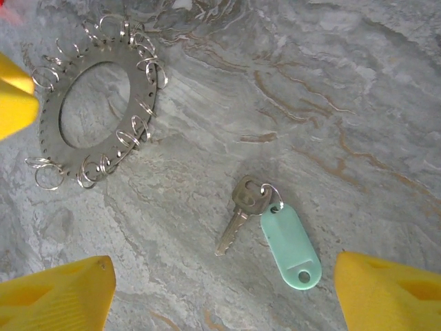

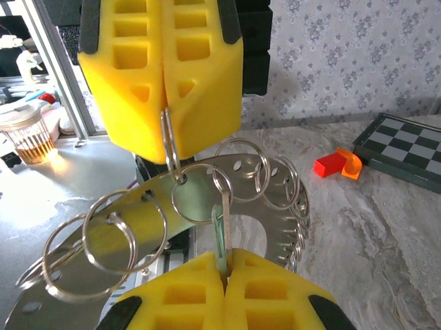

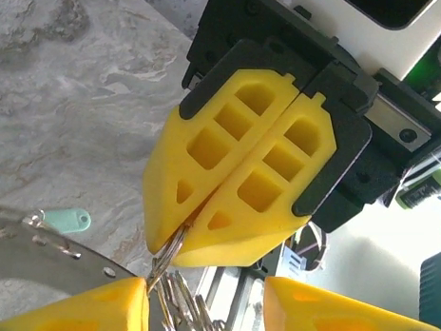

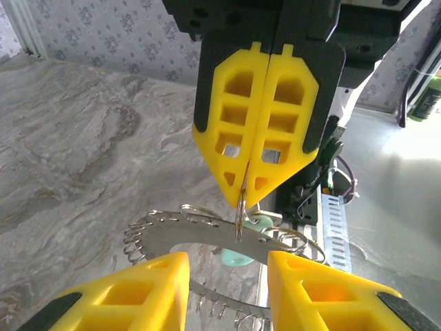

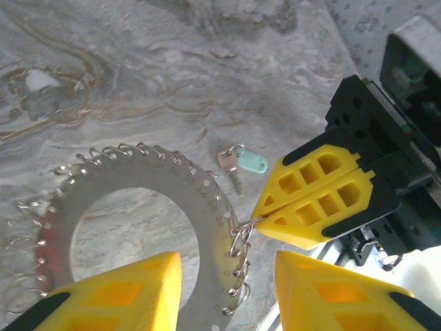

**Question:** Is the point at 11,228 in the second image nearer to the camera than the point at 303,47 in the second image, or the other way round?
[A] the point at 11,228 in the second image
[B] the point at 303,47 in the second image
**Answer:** [A]

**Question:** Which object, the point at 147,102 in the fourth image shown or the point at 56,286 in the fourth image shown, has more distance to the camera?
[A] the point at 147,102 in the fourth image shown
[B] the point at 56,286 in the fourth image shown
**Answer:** [A]

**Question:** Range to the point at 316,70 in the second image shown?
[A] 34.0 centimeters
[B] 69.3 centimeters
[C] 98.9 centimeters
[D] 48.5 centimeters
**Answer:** [B]

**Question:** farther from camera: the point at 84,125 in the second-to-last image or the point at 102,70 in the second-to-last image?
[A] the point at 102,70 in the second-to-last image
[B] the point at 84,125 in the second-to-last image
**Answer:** [A]

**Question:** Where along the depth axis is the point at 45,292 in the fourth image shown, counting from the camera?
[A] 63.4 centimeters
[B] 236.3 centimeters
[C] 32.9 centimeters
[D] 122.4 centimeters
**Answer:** [C]

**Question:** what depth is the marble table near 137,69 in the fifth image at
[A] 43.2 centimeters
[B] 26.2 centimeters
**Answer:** [B]

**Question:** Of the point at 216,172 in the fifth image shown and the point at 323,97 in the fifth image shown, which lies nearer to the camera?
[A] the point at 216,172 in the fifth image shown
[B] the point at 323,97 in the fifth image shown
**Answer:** [A]

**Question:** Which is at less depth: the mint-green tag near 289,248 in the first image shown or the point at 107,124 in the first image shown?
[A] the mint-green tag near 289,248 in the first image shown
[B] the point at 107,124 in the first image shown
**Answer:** [A]

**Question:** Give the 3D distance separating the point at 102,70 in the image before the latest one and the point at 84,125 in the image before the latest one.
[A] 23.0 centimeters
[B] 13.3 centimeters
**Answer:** [A]

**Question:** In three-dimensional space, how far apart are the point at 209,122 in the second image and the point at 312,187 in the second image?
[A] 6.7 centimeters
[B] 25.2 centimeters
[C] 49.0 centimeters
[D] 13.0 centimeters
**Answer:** [C]

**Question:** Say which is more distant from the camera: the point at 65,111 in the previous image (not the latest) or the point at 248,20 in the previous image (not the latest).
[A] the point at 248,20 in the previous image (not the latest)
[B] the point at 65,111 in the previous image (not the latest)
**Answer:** [B]

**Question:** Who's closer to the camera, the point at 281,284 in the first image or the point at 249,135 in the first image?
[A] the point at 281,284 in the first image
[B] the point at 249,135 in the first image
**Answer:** [A]

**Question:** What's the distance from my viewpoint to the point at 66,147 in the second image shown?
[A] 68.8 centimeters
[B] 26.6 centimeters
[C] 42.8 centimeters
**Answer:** [A]

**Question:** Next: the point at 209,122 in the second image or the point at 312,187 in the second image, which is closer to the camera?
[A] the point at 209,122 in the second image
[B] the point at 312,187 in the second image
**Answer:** [A]

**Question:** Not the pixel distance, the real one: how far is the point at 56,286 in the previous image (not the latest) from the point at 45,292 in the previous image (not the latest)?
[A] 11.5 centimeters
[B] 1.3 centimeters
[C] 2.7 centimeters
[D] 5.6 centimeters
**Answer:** [B]

